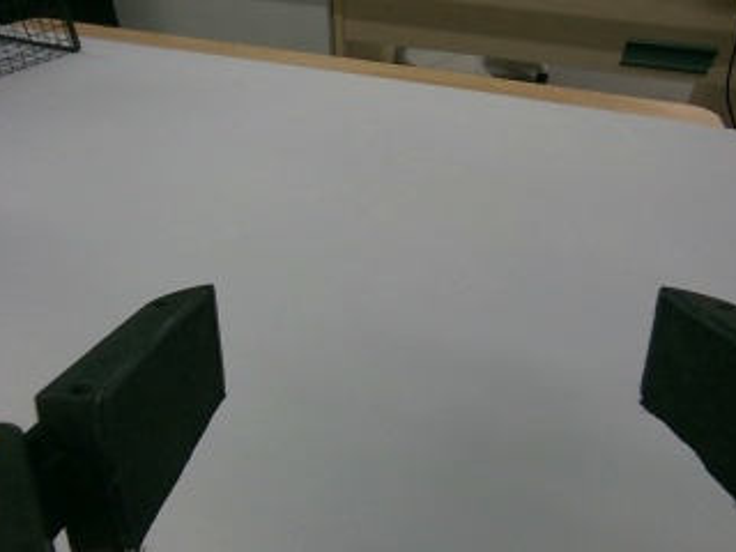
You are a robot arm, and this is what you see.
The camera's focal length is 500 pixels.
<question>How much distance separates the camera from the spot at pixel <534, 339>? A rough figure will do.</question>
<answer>21 cm.</answer>
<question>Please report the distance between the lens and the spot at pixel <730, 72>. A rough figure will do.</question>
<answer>110 cm.</answer>
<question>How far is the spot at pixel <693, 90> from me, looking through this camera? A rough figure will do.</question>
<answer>116 cm.</answer>
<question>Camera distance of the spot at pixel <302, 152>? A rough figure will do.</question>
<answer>33 cm.</answer>
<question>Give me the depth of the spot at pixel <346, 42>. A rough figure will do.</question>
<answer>142 cm.</answer>
